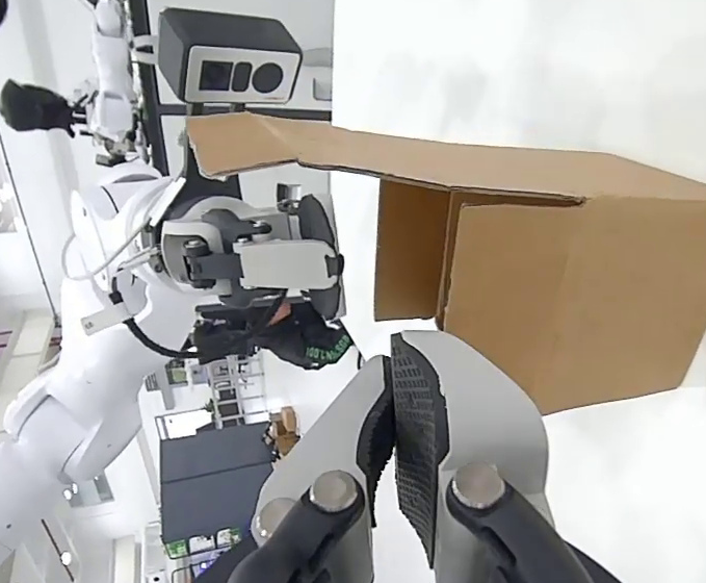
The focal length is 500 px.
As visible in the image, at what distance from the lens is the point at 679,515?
191 millimetres

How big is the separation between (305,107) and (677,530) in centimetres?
81.7

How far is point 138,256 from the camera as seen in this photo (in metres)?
0.346

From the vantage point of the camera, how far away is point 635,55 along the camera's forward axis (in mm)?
213

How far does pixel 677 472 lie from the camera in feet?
0.632

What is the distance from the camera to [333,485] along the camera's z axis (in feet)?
0.285

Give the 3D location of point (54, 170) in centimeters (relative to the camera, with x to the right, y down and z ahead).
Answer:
(-325.4, -127.1, 613.9)

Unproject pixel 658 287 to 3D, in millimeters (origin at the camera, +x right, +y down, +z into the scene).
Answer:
(107, -2, 165)

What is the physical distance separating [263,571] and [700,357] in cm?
19.0

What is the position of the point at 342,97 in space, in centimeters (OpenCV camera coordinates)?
(-1.4, -20.9, 59.2)

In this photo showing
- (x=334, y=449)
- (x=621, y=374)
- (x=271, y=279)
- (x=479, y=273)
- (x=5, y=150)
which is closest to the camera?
(x=334, y=449)

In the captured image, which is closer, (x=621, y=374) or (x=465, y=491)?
(x=465, y=491)

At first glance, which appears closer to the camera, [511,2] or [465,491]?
[465,491]

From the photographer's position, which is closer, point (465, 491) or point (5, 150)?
point (465, 491)

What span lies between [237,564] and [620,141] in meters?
0.231

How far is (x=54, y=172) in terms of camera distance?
242.01 inches

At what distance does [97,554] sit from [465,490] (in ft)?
22.158

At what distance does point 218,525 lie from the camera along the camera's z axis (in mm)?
5169

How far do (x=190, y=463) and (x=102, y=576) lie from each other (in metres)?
1.759

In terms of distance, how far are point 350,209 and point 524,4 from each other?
1.093 ft

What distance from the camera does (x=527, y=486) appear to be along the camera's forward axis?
85mm

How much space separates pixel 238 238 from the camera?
26.5cm

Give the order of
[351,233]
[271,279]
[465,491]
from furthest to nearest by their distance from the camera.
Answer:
1. [351,233]
2. [271,279]
3. [465,491]
